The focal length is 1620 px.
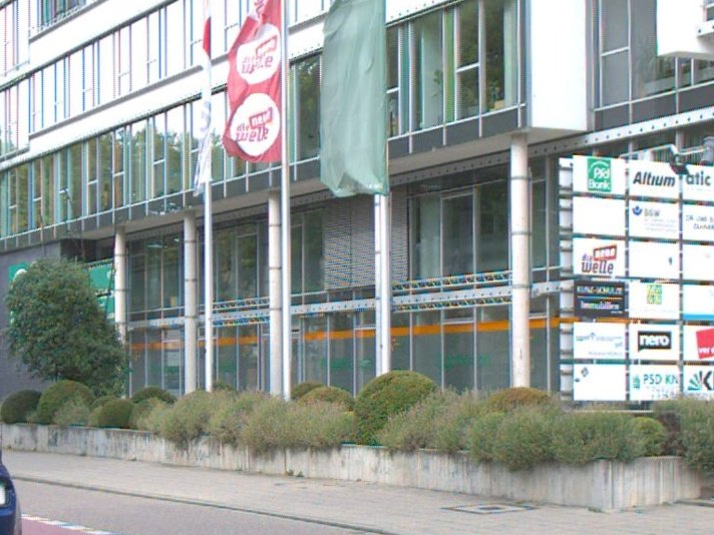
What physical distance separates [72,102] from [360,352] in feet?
57.2

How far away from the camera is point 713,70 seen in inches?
1307

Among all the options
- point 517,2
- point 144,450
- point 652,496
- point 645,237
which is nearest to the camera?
point 652,496

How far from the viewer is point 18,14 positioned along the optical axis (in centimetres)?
6259

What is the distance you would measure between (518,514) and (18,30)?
155 feet

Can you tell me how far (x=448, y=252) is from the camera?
4081cm

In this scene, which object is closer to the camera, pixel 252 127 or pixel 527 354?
pixel 252 127

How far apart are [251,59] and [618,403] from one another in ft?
38.8

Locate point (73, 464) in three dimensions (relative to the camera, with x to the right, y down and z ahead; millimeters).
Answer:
(-5932, 3931, 33475)

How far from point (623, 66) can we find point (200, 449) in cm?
1323

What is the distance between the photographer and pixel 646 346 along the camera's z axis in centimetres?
2107

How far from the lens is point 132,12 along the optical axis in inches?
2085

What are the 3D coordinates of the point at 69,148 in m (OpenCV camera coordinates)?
(-10.13, -4.02, 56.78)

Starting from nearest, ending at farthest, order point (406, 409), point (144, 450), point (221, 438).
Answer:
point (406, 409)
point (221, 438)
point (144, 450)

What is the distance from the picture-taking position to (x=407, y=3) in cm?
3891

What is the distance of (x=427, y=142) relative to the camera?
3781 cm

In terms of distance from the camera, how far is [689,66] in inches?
1308

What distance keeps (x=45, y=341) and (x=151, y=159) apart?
1428cm

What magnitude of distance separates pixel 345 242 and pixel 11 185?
2298 cm

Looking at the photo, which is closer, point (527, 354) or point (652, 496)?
point (652, 496)

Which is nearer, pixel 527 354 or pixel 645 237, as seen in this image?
pixel 645 237

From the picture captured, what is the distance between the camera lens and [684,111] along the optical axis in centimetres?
3338

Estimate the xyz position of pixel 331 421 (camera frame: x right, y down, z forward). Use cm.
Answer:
(-41, 229, 2533)
